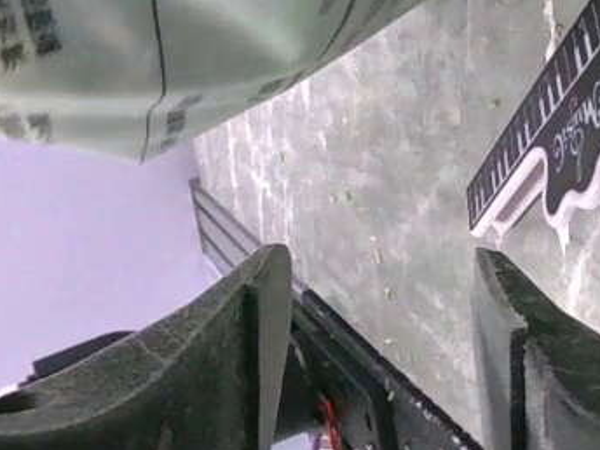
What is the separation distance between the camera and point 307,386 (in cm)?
45.1

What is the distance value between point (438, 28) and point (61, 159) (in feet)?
1.630

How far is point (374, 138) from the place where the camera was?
12.44 inches

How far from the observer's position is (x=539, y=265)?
224 millimetres

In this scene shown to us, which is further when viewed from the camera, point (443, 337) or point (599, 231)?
point (443, 337)

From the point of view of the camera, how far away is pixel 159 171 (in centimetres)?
71.0

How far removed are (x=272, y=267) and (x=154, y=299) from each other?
2.028 ft

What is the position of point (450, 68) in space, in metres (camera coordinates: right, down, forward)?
(0.050, -0.052, 0.243)

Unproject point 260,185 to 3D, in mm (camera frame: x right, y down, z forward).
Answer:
(-24, -26, 509)

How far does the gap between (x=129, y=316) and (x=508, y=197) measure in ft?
1.876

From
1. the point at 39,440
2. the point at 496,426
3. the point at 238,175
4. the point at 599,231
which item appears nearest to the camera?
the point at 39,440

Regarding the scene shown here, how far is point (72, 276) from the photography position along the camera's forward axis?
2.318ft

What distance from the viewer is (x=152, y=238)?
0.723 m

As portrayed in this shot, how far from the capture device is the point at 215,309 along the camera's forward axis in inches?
4.51

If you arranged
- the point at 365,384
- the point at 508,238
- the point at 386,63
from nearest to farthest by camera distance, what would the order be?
1. the point at 508,238
2. the point at 386,63
3. the point at 365,384

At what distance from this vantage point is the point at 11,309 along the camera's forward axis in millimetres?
695

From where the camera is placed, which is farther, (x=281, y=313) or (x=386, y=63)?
(x=386, y=63)

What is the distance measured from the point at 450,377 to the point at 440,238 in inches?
2.47

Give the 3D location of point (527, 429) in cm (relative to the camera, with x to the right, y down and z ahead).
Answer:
(2.4, 2.2, 7.9)

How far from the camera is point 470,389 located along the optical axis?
293 millimetres

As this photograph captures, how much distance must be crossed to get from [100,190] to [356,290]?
373 mm

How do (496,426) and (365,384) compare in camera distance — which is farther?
(365,384)

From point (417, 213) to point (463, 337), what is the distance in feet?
0.166
